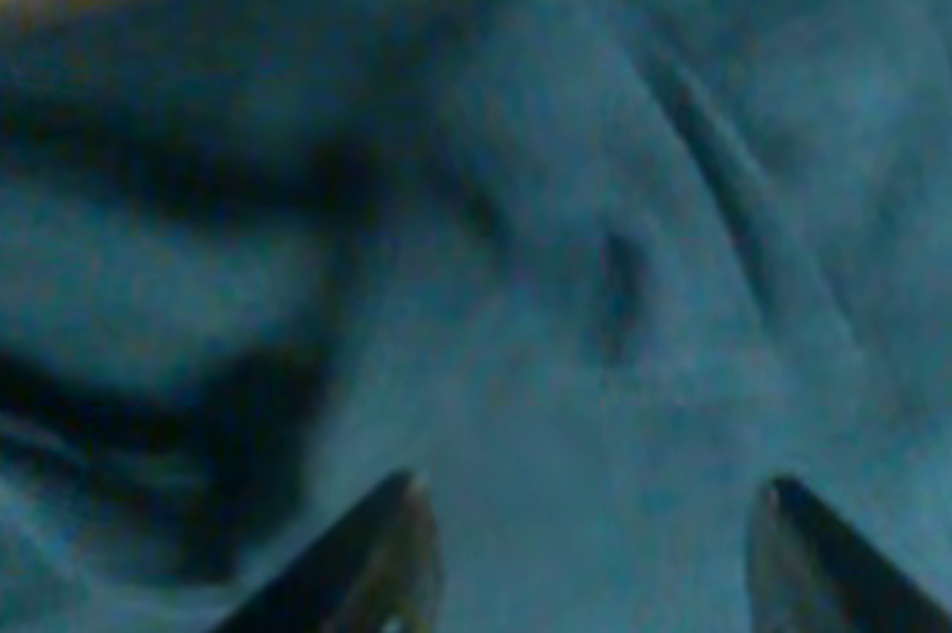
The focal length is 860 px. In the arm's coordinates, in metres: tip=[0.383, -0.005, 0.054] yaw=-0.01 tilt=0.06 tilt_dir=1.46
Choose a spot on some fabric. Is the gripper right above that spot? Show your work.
Fabric: pixel (526, 201)
Where the gripper would land: (590, 274)
Offset right in the image ≈ -0.011 m
Offset up in the image ≈ 0.014 m
Image right, in the arm's axes = (cos(yaw), sin(yaw)) = (cos(-0.01), sin(-0.01)) = (1.000, -0.010)
Image up, in the arm's axes = (-sin(yaw), cos(yaw)) = (0.010, 1.000)
Move = offset right × image right + offset up × image up = -0.011 × (1.000, -0.010) + 0.014 × (0.010, 1.000) = (-0.011, 0.014) m
New position = tip + move = (0.383, -0.005) + (-0.011, 0.014) = (0.372, 0.009) m
Length of the move = √((-0.011)² + 0.014²) = 0.018 m
Lined up (within 0.02 m)? 0.018 < 0.02, so yes
